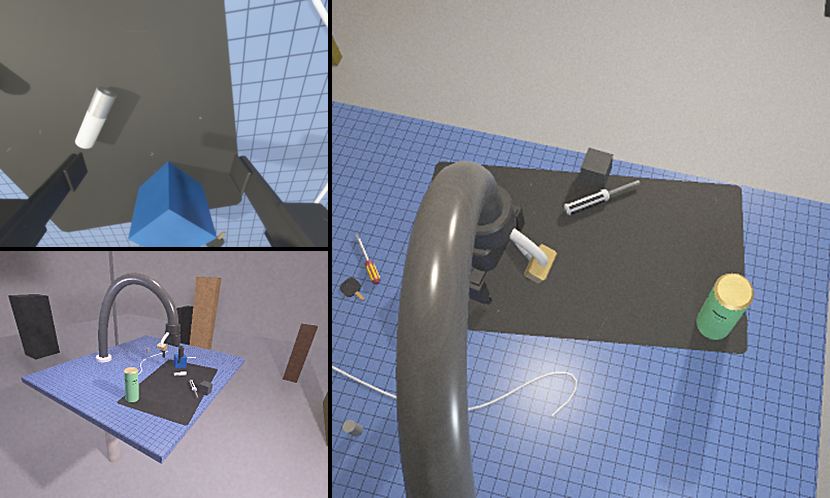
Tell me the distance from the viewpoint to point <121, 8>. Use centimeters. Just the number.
11.1
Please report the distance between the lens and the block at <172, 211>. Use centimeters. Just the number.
11.9
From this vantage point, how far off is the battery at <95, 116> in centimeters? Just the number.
13.0
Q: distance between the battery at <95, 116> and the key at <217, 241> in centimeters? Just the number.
27.7
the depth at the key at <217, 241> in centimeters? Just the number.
23.7
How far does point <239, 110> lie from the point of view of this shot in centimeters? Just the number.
14.4
